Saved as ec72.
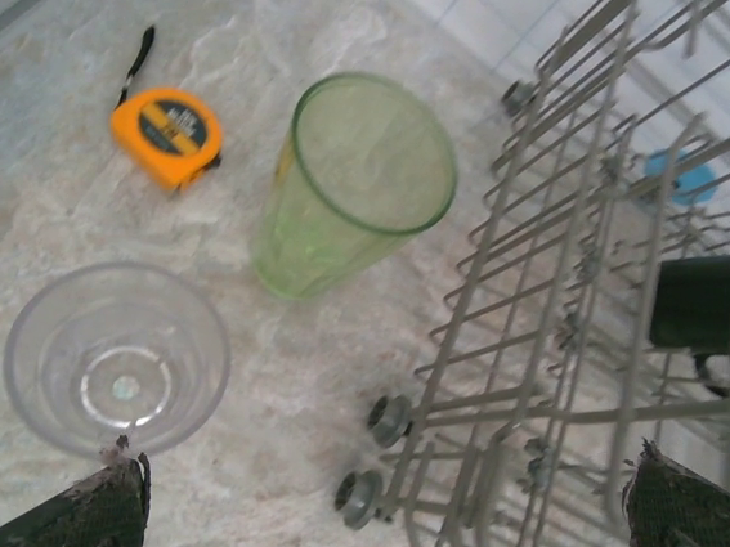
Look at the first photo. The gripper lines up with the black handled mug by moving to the right.
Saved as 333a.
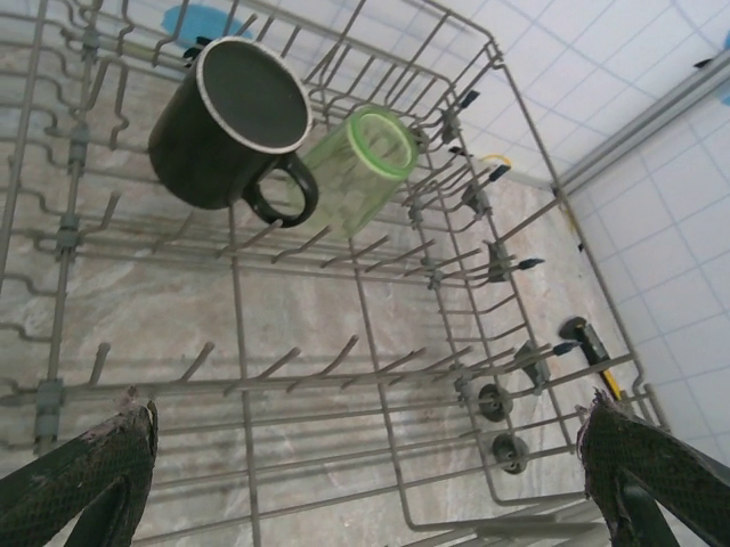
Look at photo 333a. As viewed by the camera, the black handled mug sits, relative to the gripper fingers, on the left.
